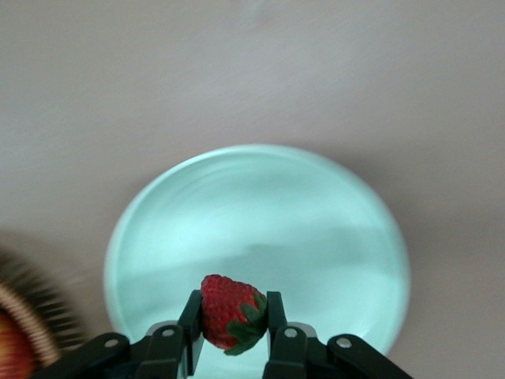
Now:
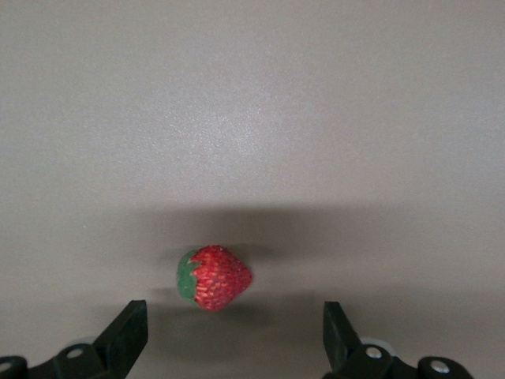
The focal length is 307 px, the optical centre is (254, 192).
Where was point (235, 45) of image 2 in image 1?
out of view
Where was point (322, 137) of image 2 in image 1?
out of view
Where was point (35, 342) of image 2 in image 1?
out of view
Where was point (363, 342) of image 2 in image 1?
on the gripper
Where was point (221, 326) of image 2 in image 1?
out of view
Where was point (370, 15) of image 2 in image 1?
out of view
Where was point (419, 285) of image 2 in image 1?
out of view
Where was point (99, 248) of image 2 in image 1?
out of view
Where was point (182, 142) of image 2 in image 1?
out of view
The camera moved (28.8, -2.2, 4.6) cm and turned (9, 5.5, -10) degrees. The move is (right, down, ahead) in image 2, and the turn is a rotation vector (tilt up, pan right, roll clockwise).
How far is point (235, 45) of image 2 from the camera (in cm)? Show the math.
Match in image 1: out of view, so can't triangulate
Depth ≈ 16.6 cm
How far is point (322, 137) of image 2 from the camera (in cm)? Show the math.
Match in image 1: out of view, so can't triangulate
Depth ≈ 16.9 cm
